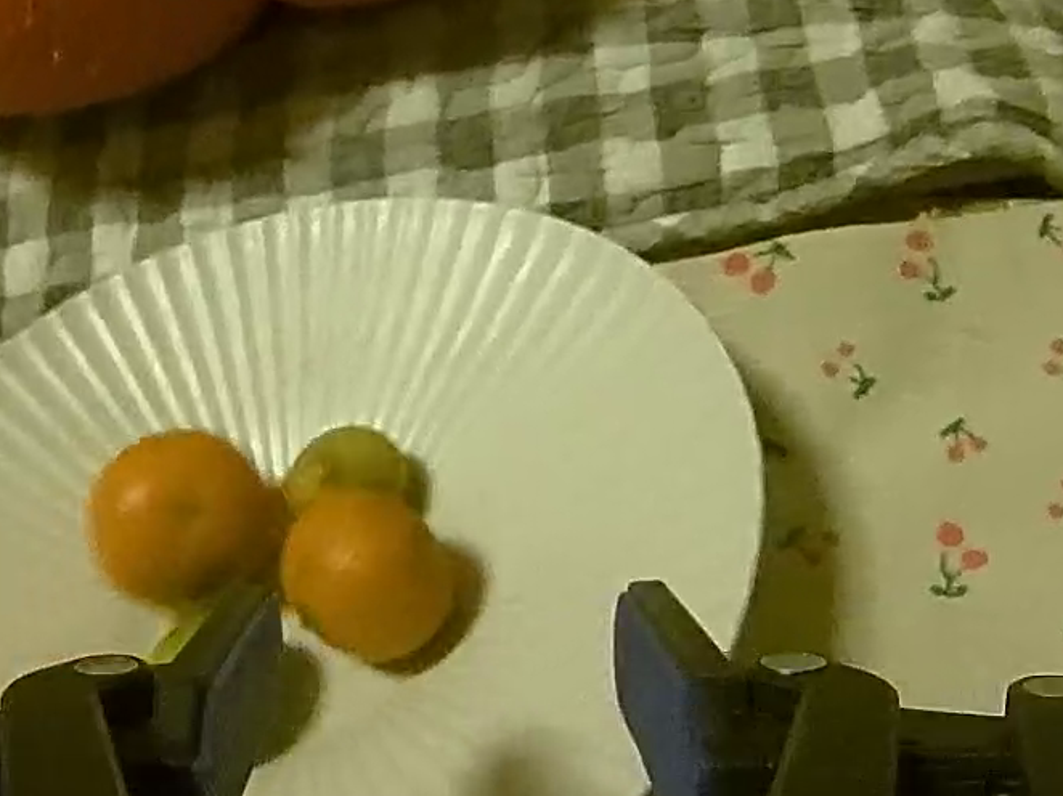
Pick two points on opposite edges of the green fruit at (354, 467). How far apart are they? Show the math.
True size: about 3.0 cm
Opposite edges: (287, 470), (417, 465)
Size in the image = sqrt((417 - 287)^2 + (470 - 465)^2) = 130 px
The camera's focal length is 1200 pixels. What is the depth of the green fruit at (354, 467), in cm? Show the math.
Depth = focal length * true size / size in the image = 1200 * 3.0 / 130 = 27.7 cm
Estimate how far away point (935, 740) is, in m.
0.086
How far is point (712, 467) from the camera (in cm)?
22.3
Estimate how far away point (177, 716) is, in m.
0.099
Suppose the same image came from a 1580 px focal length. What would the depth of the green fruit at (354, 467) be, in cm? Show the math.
Depth = focal length * true size / size in the image = 1580 * 3.0 / 130 = 36.5 cm
